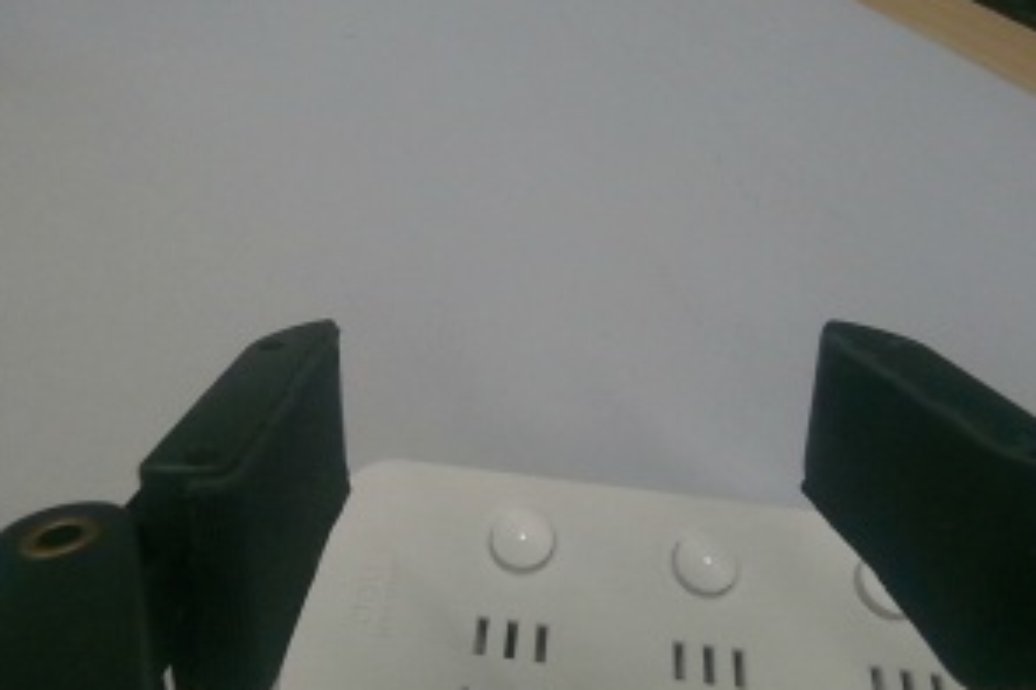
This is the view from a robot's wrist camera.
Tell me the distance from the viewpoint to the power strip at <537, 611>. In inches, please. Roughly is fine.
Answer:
around 6 inches
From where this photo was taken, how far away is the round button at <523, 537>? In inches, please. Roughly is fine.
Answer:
around 7 inches
